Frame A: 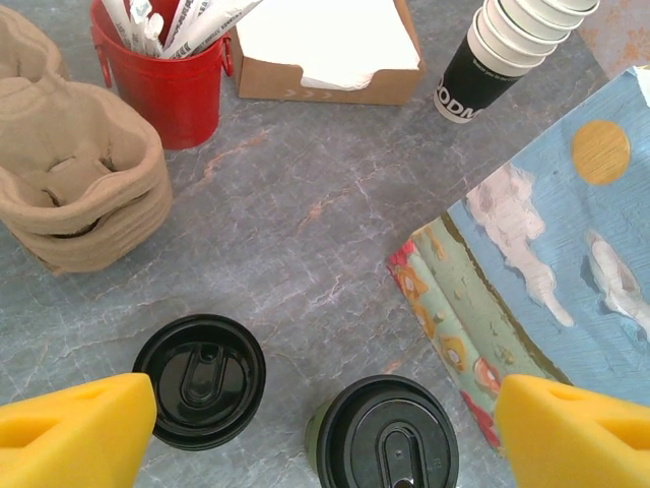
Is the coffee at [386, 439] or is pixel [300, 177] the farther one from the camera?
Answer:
pixel [300, 177]
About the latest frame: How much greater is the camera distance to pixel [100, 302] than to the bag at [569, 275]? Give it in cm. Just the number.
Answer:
11.0
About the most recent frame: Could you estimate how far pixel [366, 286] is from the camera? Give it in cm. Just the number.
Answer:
39.4
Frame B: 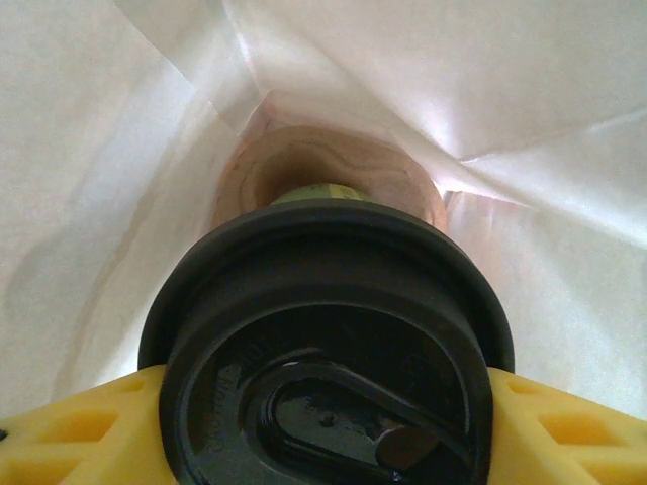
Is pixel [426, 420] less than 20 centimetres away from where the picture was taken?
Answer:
yes
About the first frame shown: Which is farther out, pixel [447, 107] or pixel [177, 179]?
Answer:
pixel [447, 107]
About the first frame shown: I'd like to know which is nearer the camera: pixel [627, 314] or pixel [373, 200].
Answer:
pixel [627, 314]
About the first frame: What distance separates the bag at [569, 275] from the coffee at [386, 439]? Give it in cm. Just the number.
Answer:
13.8
